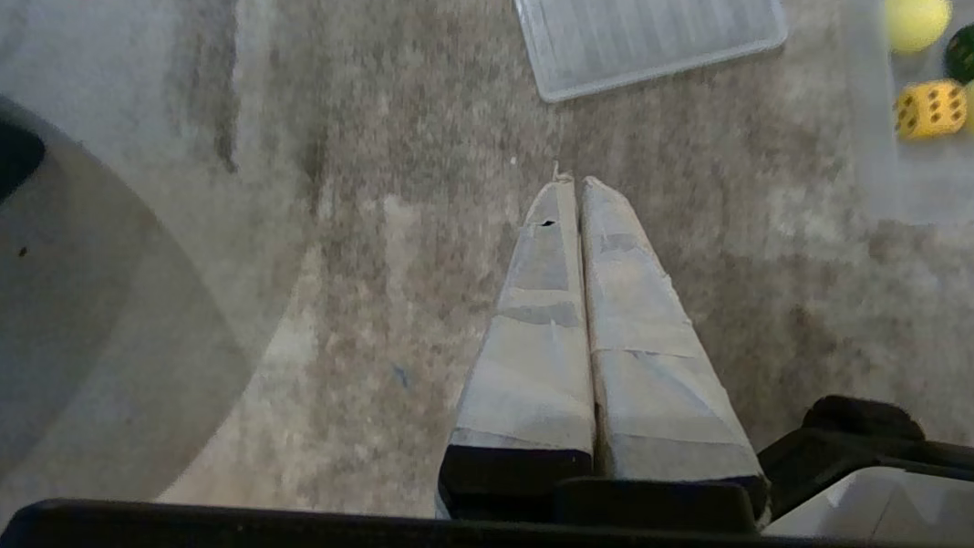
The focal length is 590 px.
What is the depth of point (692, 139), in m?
0.62
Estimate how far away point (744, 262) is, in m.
0.62
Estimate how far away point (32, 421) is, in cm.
60.6
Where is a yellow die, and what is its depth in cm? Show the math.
Position in the image: (931, 102)
Opposite edges: (926, 82), (933, 136)
Apparent size = sqrt((933 - 926)^2 + (136 - 82)^2) = 54 px
Real size ≈ 5.4 cm
Distance from the camera = focal length * real size / apparent size = 590 * 5.4 / 54 = 59.0 cm
